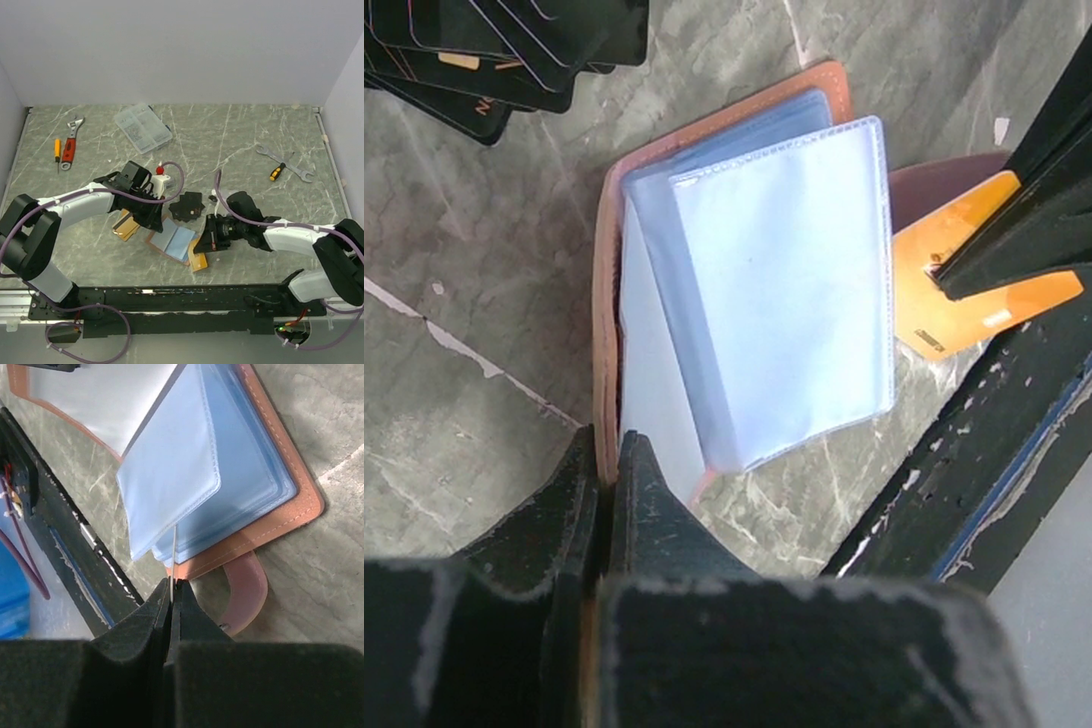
remaining gripper advance to the orange card at (923, 297) (cm) ... 6.4
side offset from the jaws to the orange card at (923, 297) (cm) ... 9.1 right
